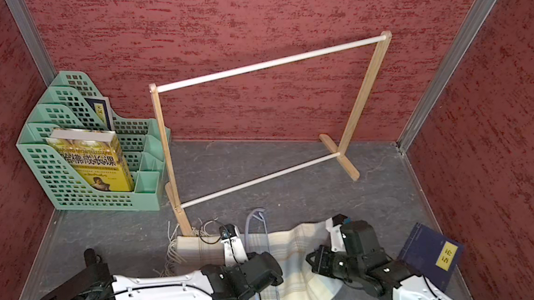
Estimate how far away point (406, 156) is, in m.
1.269
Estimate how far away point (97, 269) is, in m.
0.470
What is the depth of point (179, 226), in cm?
99.8
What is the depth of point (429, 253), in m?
0.955
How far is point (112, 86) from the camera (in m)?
1.091
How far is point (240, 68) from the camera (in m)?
0.746
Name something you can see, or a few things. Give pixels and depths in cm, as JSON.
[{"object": "wooden clothes rack", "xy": [340, 149], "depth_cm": 116.2}, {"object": "dark book in organizer", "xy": [102, 104], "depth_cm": 110.3}, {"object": "green plastic file organizer", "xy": [85, 157], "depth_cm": 90.1}]
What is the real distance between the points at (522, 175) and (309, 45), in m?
0.610
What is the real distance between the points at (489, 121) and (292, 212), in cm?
56.6
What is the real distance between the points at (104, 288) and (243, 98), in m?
0.796
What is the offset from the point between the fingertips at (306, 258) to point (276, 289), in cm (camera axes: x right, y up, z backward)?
-7.4, -8.4, -1.3
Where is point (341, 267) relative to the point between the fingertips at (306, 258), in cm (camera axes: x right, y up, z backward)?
4.4, 1.5, 13.5
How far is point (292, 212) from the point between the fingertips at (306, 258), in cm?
20.9
